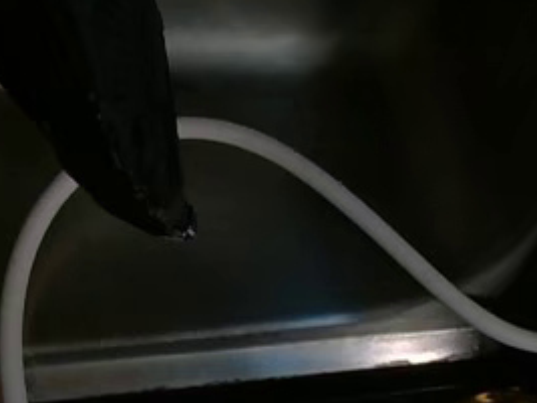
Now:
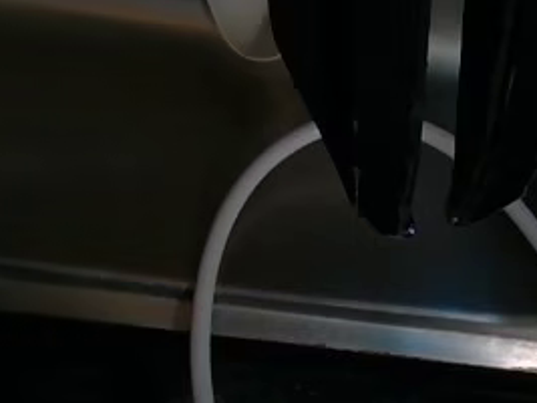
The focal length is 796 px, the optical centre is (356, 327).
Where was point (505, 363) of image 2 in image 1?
[366, 362]
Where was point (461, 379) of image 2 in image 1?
[323, 390]
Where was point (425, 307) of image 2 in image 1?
[266, 321]
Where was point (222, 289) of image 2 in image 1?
[32, 349]
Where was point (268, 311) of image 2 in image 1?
[92, 362]
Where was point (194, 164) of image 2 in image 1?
out of view
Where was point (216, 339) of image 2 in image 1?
out of view
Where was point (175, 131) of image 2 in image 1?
out of view
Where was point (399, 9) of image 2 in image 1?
on the gripper
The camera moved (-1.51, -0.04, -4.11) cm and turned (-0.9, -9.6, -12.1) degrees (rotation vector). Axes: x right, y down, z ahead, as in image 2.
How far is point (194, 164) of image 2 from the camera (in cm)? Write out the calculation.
Same point in image 1: out of view, so can't triangulate
Estimated depth ≈ 49.0 cm
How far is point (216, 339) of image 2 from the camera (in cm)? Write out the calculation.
Same point in image 1: out of view, so can't triangulate
Estimated depth ≈ 48.2 cm
